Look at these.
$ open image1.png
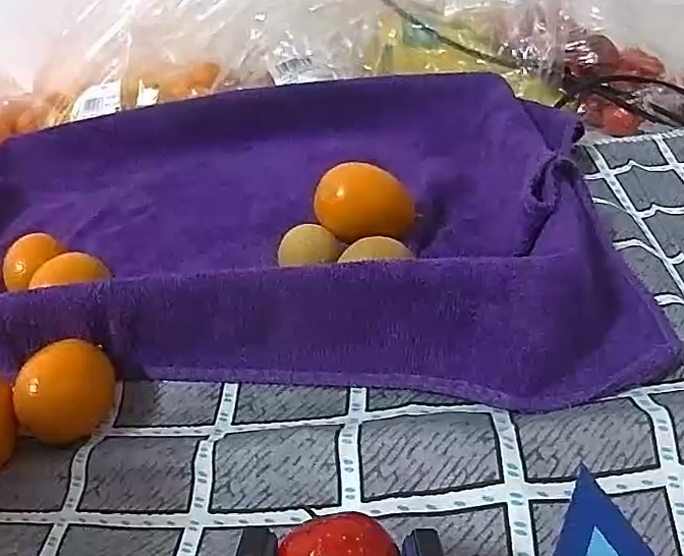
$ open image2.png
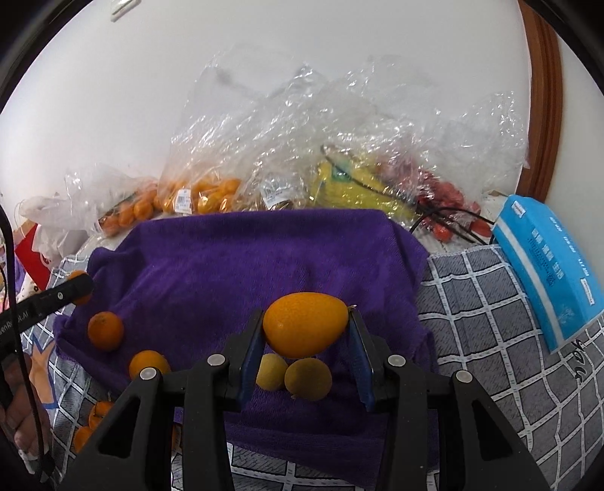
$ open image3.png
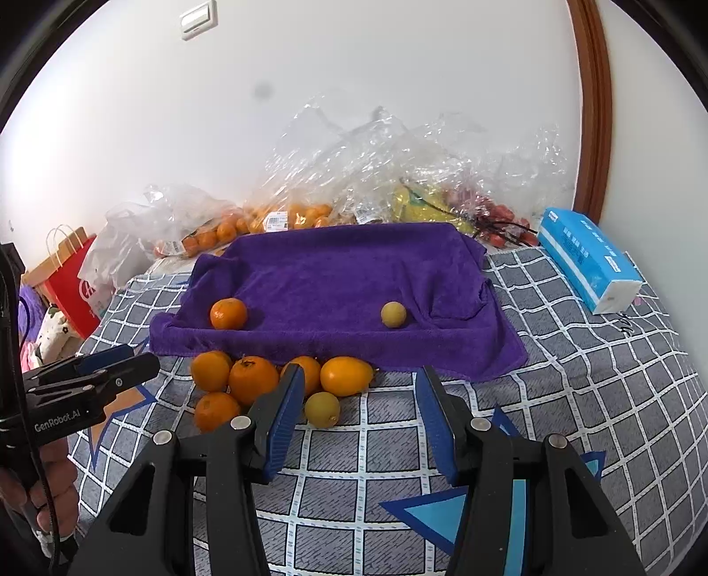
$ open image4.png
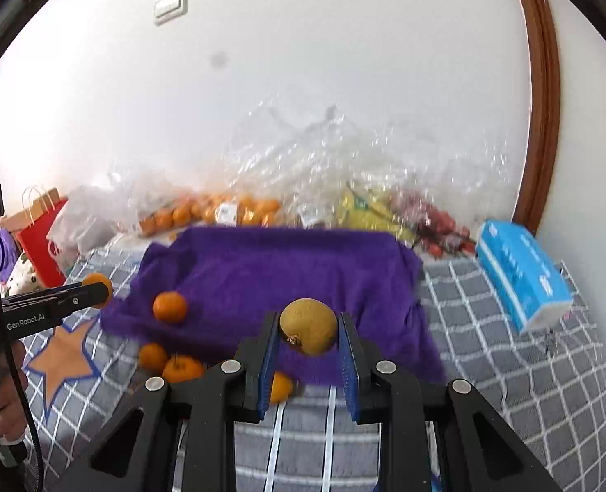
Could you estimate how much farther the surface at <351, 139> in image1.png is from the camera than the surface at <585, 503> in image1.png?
roughly 0.211 metres
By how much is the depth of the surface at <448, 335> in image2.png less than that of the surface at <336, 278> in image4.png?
0.167 metres
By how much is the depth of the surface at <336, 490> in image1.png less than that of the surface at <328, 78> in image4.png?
0.231 metres
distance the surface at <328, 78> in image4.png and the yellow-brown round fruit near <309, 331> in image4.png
roughly 0.448 metres
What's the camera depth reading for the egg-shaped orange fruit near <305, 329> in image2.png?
roughly 0.096 metres
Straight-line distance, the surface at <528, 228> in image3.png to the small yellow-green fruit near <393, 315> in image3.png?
roughly 0.288 metres
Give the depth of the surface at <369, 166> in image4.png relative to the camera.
roughly 0.369 metres
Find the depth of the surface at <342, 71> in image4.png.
roughly 0.377 metres
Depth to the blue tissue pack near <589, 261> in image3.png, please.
roughly 0.230 metres
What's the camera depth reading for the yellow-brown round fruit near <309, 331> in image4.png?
roughly 0.105 metres
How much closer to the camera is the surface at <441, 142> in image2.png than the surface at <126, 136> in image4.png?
0.209 metres
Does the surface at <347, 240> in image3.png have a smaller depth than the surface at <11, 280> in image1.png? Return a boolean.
false
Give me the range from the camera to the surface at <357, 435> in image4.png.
roughly 0.155 metres
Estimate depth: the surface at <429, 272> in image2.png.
roughly 0.200 metres
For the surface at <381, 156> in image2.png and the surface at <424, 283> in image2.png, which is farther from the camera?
the surface at <381, 156> in image2.png
